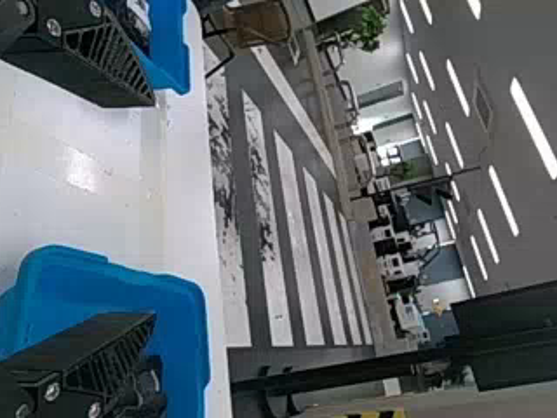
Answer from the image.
* **measured depth of the point at (x=23, y=129):** 0.4 m
* **farther item, the point at (x=343, y=284) vs the point at (x=120, y=164):** the point at (x=343, y=284)
* **depth reading for the point at (x=408, y=114):** 7.0 m
* **the point at (x=479, y=371) camera distance:** 1.4 m
